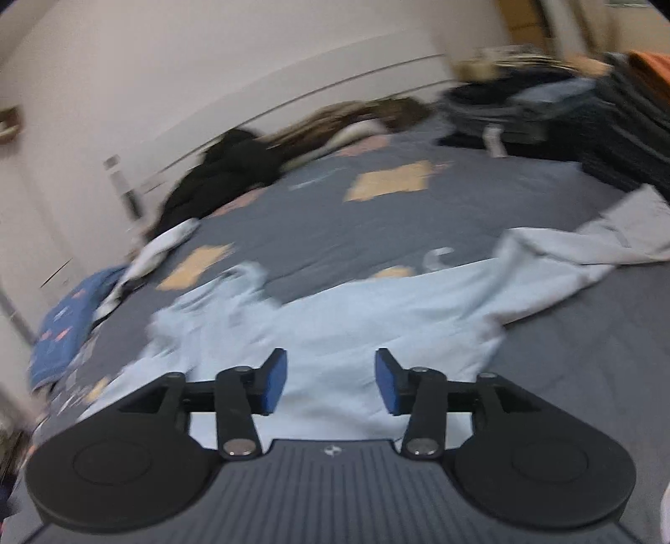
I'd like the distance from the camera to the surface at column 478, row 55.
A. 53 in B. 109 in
A. 53 in
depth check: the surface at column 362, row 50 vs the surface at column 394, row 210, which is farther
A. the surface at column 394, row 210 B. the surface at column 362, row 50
B. the surface at column 362, row 50
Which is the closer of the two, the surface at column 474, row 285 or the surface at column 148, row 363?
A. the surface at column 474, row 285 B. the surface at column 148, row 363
A. the surface at column 474, row 285
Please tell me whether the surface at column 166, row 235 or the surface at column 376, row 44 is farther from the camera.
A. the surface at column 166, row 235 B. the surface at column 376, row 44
B. the surface at column 376, row 44
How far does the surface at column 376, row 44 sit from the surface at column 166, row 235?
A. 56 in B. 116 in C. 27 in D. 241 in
A. 56 in
